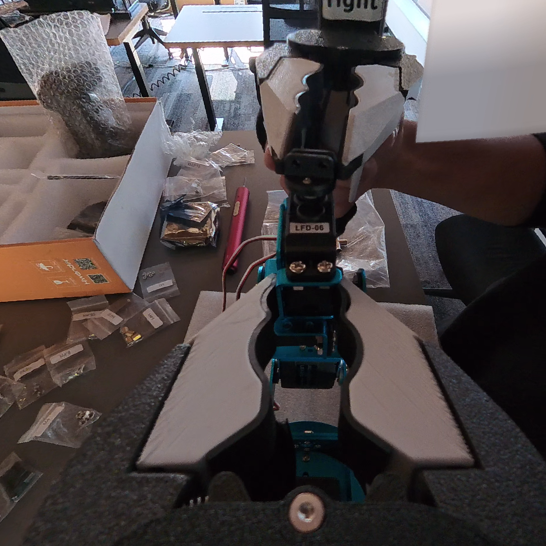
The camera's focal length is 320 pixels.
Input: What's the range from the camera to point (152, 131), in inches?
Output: 20.7 in.
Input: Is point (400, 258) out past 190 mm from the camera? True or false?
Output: True.
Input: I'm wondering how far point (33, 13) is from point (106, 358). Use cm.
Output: 292.0 cm.
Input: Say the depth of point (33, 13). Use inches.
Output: 93.3 in.
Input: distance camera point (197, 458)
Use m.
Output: 0.062 m.
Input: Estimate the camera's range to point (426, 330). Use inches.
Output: 13.2 in.
